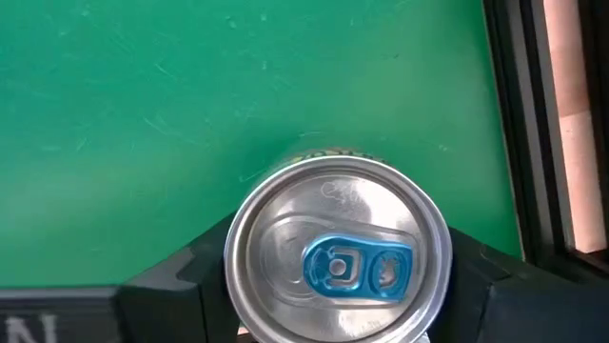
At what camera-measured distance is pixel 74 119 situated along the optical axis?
0.207 metres

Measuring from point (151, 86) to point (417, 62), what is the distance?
175mm

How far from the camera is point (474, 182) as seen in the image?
21.6 cm

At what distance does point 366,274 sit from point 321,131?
0.485ft

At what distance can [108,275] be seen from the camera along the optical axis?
0.760ft

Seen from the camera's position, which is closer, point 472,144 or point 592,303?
point 592,303

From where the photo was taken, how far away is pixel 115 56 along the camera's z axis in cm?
19.9

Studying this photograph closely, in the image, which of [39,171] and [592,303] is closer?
[592,303]

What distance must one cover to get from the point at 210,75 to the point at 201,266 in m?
0.164

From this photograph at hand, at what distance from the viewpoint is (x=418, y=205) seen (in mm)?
71

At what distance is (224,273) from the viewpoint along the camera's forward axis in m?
0.070

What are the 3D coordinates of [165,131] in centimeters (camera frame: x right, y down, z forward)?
(-9.4, -2.8, 20.9)

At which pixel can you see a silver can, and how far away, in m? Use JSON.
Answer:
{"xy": [335, 252], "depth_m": 0.070}

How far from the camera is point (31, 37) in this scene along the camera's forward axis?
19.6cm

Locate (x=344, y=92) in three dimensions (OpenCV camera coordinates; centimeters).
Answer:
(2.7, -5.2, 20.4)

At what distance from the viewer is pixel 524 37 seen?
0.186 m

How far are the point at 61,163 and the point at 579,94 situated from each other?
1.166 ft

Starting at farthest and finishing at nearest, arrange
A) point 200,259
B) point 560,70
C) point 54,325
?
1. point 560,70
2. point 200,259
3. point 54,325
